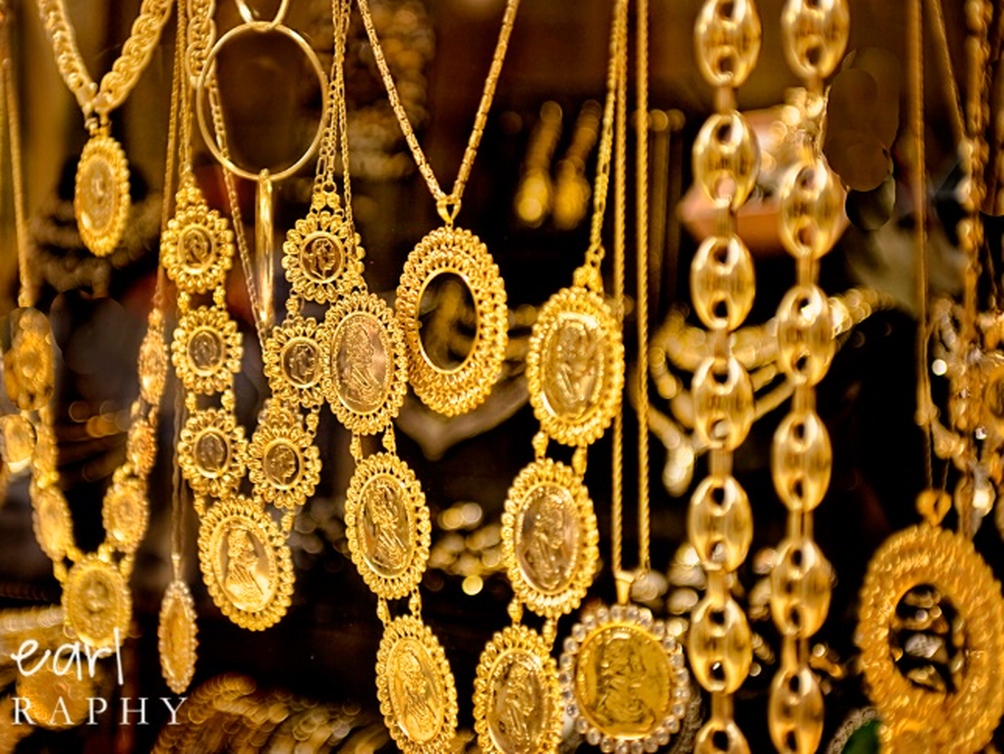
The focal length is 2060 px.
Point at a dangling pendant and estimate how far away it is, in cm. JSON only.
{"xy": [101, 193], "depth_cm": 59.4}
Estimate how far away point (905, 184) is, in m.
0.48
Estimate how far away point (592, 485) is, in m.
0.51
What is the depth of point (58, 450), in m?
0.60
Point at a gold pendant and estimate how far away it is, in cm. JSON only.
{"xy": [486, 307], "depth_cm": 52.5}
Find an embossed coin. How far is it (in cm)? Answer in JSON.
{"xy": [550, 538], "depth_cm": 51.6}
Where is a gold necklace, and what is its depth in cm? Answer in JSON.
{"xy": [89, 94], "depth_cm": 59.8}
